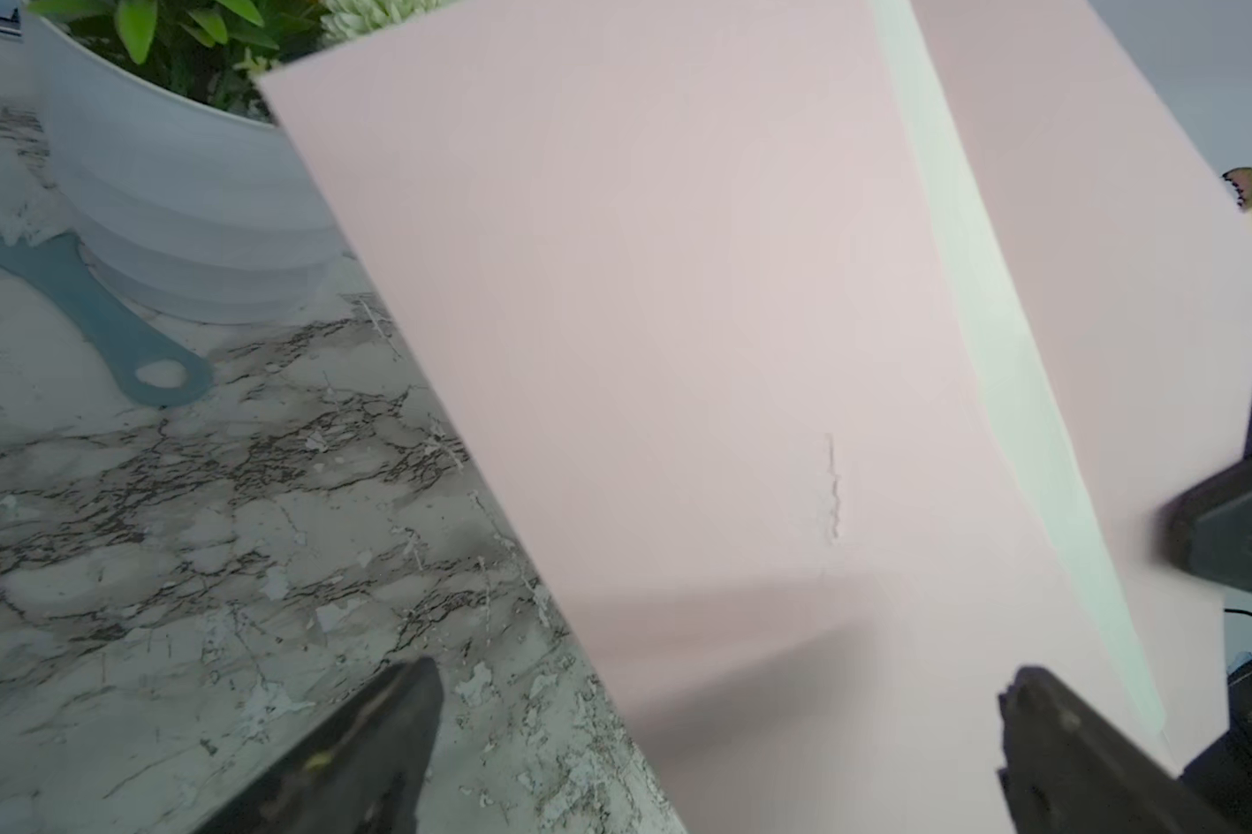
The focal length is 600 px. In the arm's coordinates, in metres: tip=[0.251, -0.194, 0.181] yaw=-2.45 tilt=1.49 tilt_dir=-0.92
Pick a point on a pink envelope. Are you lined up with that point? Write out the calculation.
Pink envelope: at (618, 173)
Spot straight below the gripper: (655, 746)
Gap right in the picture ≈ -0.045 m
Gap up in the picture ≈ 0.041 m
Picture right, in the arm's axes = (cos(yaw), sin(yaw)) = (cos(-2.45), sin(-2.45)) = (-0.770, -0.638)
Picture up, in the arm's axes = (-sin(yaw), cos(yaw)) = (0.638, -0.770)
Move = gap right * picture right + gap up * picture up = -0.045 * (-0.770, -0.638) + 0.041 * (0.638, -0.770) = (0.061, -0.003) m
Goal = tip + move = (0.251, -0.194) + (0.061, -0.003) = (0.312, -0.197) m
Length of the move = sqrt(0.061^2 + (-0.003)^2) = 0.061 m
Lined up (within 0.02 m)? 0.061 >= 0.02, so no
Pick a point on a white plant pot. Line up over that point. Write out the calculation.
White plant pot: at (205, 228)
Spot straight below the gripper: (655, 746)
Gap right in the picture ≈ -0.176 m
Gap up in the picture ≈ 0.168 m
Picture right, in the arm's axes = (cos(yaw), sin(yaw)) = (cos(-2.45), sin(-2.45)) = (-0.770, -0.638)
Picture up, in the arm's axes = (-sin(yaw), cos(yaw)) = (0.638, -0.770)
Move = gap right * picture right + gap up * picture up = -0.176 * (-0.770, -0.638) + 0.168 * (0.638, -0.770) = (0.243, -0.017) m
Goal = tip + move = (0.251, -0.194) + (0.243, -0.017) = (0.494, -0.211) m
Length of the move = sqrt(0.243^2 + (-0.017)^2) = 0.244 m
Lined up already (within 0.02 m)? 0.244 >= 0.02, so no
